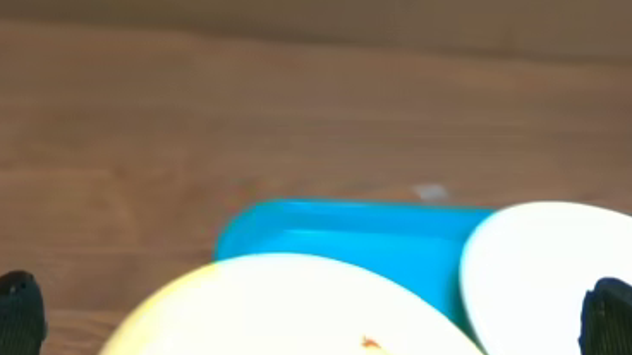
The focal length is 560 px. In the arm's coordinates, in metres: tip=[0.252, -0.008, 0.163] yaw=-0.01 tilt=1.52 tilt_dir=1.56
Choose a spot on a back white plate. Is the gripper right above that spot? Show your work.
Back white plate: at (567, 275)
Going straight down, the gripper lands: below the picture
Offset right in the picture ~ 0.182 m
Offset up in the picture ~ 0.187 m
Picture right, in the arm's axes = (cos(yaw), sin(yaw)) = (cos(-0.01), sin(-0.01)) = (1.000, -0.010)
Picture up, in the arm's axes = (-sin(yaw), cos(yaw)) = (0.010, 1.000)
Move = offset right * picture right + offset up * picture up = 0.182 * (1.000, -0.010) + 0.187 * (0.010, 1.000) = (0.184, 0.185) m
Target = tip + move = (0.252, -0.008) + (0.184, 0.185) = (0.436, 0.177) m
Length of the move = sqrt(0.184**2 + 0.185**2) = 0.261 m
Lined up (within 0.02 m)? 0.261 >= 0.02, so no
